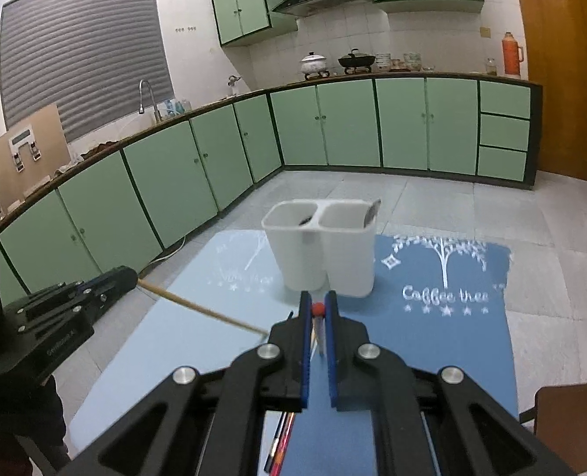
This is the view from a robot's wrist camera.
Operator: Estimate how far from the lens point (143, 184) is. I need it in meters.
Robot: 1.376
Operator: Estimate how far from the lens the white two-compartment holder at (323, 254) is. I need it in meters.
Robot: 0.364
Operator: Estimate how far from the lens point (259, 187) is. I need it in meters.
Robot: 2.249
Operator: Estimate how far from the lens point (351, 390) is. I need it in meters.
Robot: 0.063
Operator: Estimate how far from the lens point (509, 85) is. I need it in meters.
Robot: 1.056
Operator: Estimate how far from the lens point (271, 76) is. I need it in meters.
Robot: 2.513
